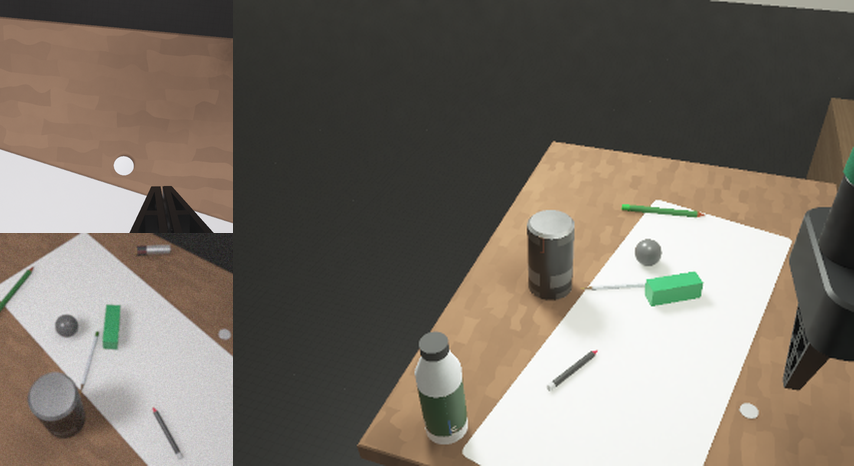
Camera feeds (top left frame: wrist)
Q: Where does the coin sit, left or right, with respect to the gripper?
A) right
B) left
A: B
